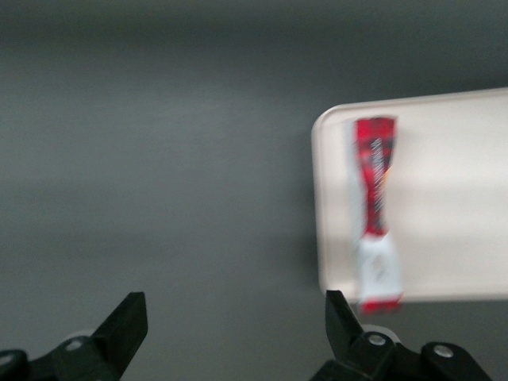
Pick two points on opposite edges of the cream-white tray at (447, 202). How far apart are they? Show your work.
Physical span ≈ 26.6 cm
Edge pixels: (409, 98), (414, 299)
Span in the image = √((414 − 409)² + (299 − 98)²) = 201 px
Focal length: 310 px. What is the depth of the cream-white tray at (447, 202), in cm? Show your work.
Distance from the camera = focal length × physical span ÷ span in the image = 310 × 26.6 ÷ 201 = 41.0 cm
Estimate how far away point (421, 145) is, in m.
0.383
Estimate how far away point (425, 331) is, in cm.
42.8
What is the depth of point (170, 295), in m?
0.465
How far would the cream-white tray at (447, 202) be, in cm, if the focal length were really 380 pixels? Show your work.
Distance from the camera = focal length × physical span ÷ span in the image = 380 × 26.6 ÷ 201 = 50.3 cm
